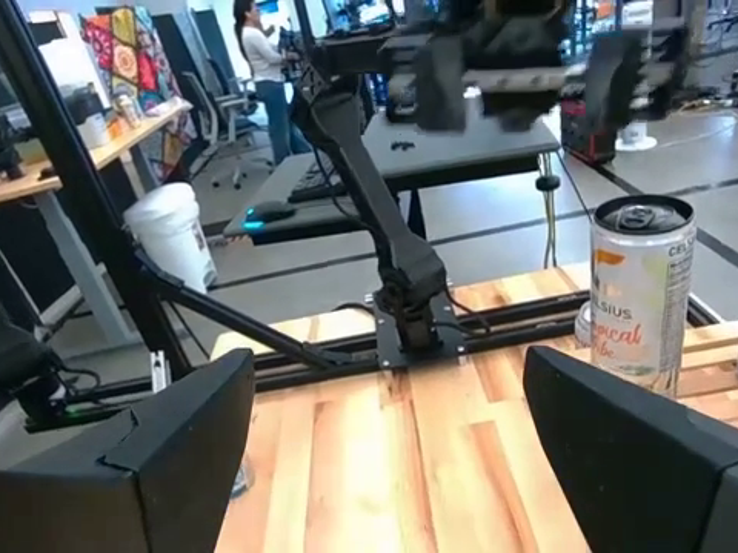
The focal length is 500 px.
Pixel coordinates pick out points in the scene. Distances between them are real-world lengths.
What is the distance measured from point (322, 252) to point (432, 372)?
8.276 feet

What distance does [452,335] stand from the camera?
0.734 metres

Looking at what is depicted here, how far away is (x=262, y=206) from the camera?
1.218 metres

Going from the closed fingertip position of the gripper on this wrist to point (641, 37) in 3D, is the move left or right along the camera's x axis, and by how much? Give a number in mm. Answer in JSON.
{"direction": "right", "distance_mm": 152}

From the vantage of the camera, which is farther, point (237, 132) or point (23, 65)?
point (237, 132)

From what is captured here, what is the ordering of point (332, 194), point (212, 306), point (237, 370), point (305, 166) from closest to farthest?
point (237, 370) → point (212, 306) → point (332, 194) → point (305, 166)

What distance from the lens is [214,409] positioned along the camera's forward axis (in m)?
0.079

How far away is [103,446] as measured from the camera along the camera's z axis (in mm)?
60

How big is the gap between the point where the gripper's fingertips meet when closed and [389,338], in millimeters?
660

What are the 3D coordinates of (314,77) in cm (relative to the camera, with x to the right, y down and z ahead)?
(-6.7, -24.1, 59.5)

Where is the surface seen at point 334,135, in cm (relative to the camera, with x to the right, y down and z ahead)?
(-4.5, -17.8, 62.6)

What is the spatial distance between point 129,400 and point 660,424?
0.852 m

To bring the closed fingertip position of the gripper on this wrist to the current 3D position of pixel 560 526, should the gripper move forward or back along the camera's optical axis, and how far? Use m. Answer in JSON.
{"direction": "forward", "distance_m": 0.377}

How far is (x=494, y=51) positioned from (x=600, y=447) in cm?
30.3

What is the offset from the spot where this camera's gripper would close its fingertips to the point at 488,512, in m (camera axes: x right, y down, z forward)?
(0.117, 0.225, 0.404)

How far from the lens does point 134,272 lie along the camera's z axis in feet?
2.093

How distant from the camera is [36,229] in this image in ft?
9.143

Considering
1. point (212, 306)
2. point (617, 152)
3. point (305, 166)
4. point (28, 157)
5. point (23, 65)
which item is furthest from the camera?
point (617, 152)

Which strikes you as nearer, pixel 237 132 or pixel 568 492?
pixel 568 492

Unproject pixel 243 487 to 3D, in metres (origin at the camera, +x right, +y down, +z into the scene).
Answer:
(-0.154, 0.258, 0.594)

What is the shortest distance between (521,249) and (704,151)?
5.384ft

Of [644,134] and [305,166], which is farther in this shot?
[644,134]

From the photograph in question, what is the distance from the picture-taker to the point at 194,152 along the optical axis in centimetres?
509.7

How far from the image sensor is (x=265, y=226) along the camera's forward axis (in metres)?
1.189

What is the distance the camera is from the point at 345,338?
793 mm

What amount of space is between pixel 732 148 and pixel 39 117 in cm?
393.4

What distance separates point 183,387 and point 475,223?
10.425 ft
